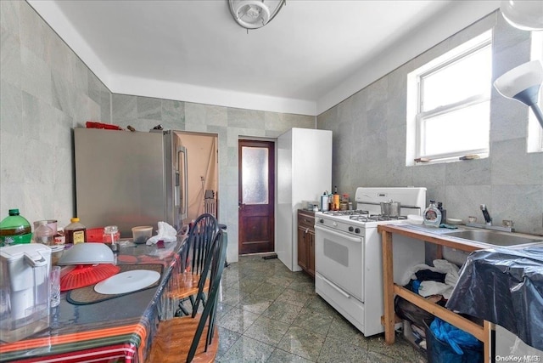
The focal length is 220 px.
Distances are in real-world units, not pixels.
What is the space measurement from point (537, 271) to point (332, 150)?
277 centimetres

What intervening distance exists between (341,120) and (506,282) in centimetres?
270

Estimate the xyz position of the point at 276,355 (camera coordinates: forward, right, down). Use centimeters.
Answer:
(160, 3, 127)

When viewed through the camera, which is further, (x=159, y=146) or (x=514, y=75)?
(x=159, y=146)

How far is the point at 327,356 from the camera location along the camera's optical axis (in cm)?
158

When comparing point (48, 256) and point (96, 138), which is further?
point (96, 138)

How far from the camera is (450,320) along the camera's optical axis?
4.21ft

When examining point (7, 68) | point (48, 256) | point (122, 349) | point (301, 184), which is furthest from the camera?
point (301, 184)

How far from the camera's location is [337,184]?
10.9ft

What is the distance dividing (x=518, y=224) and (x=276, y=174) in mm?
2872

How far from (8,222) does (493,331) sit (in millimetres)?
2444

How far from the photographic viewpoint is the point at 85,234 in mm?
1367

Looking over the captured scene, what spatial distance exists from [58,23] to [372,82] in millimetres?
3004

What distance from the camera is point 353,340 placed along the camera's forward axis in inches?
68.5

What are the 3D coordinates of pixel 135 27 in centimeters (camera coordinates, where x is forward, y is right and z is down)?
(198, -123, -139)

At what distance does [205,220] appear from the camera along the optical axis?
66.4 inches

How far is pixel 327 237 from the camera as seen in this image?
2.22 meters

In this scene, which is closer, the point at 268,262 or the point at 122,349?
the point at 122,349

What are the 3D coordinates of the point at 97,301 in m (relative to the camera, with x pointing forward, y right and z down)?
(0.70, -0.56, 0.38)

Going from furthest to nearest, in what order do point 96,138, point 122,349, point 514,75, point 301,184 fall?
point 301,184 > point 96,138 > point 514,75 > point 122,349

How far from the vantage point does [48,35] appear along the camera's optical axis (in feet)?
5.32

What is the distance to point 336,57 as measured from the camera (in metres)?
2.47

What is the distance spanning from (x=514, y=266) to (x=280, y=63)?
2589 millimetres
